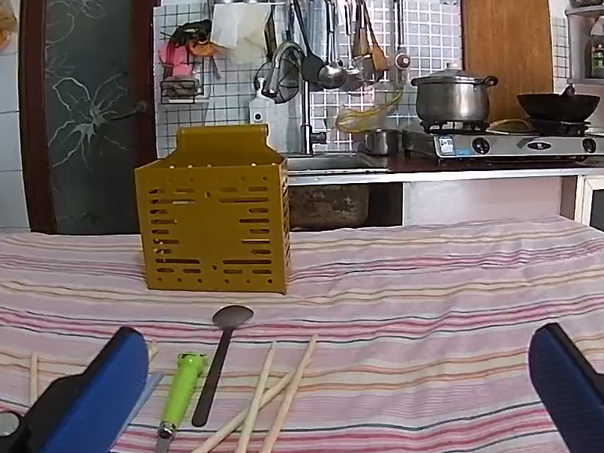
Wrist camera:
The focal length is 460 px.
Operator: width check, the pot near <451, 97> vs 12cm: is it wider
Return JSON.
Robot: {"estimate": true}
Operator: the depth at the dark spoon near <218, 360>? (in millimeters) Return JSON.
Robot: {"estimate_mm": 317}
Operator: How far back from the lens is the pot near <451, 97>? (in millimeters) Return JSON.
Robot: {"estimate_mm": 1384}
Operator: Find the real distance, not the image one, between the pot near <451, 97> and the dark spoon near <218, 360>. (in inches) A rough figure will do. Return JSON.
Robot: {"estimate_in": 48}
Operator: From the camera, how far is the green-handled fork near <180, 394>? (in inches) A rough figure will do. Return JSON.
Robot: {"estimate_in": 10}
